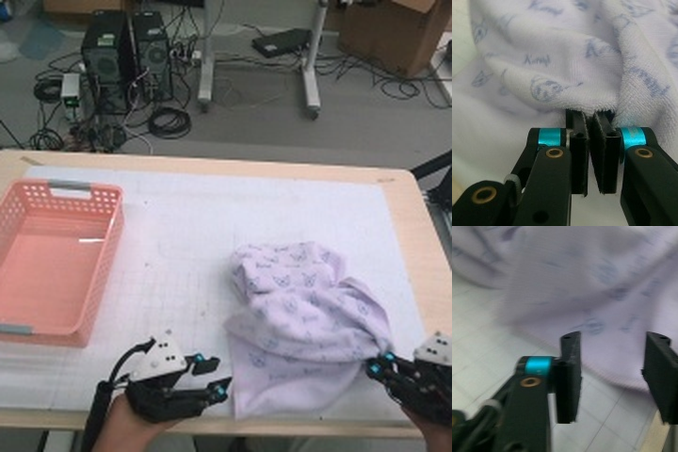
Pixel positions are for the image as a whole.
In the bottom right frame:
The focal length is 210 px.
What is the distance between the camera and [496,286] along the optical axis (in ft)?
0.711

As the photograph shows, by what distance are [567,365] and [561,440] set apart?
0.071 m

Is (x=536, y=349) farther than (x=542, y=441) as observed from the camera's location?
Yes

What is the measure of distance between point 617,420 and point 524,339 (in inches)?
3.81

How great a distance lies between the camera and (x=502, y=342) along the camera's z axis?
0.560ft

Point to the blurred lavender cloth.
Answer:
(596, 287)

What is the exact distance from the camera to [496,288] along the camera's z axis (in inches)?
8.51

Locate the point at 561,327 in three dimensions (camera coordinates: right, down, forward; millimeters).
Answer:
(-2, -10, 181)

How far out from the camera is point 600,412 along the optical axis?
0.455 feet

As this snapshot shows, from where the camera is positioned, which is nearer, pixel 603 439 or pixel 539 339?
pixel 603 439

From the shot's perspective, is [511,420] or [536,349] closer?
[511,420]

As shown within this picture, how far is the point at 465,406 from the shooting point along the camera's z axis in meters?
0.133

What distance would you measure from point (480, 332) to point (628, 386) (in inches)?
4.92

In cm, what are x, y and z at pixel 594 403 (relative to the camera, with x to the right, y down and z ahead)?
(2.1, 4.6, 14.3)

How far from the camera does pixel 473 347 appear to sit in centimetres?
16.4

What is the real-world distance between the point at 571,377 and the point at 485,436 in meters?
0.032

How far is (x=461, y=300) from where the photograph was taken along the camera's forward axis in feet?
0.647

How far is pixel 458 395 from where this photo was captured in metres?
0.138
